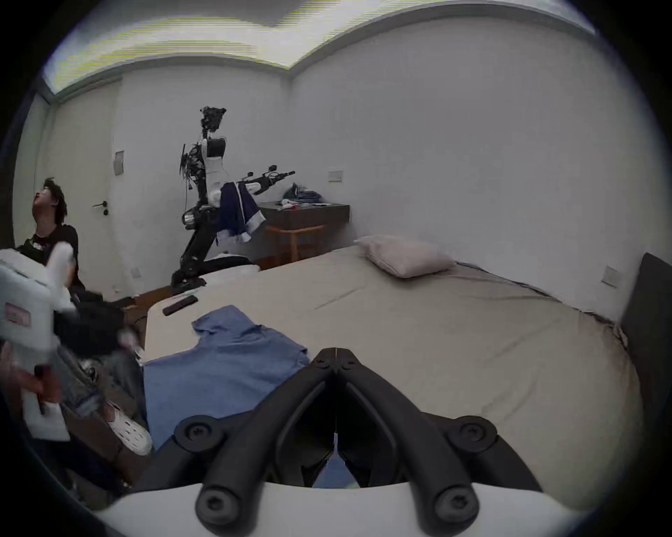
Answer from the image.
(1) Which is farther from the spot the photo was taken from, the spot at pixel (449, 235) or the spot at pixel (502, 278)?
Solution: The spot at pixel (449, 235)
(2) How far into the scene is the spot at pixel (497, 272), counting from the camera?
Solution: Approximately 0.929 meters
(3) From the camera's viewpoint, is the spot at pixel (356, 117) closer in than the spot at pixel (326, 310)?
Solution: No
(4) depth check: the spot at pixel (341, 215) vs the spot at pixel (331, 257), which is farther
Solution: The spot at pixel (341, 215)
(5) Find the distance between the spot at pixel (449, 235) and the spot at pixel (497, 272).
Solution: Approximately 0.382 meters
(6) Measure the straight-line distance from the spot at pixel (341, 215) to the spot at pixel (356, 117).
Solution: Approximately 0.839 meters
